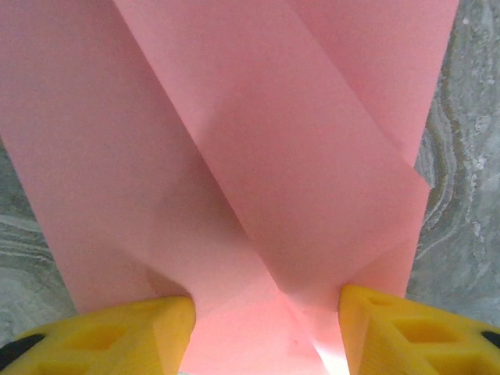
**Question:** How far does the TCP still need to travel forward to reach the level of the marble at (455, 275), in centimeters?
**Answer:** 3.6cm

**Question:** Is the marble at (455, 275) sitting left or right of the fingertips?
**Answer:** right

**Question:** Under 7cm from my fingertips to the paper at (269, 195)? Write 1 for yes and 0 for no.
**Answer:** 1

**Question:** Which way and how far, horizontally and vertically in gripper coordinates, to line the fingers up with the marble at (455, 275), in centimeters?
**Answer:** right 8.7cm, down 2.0cm

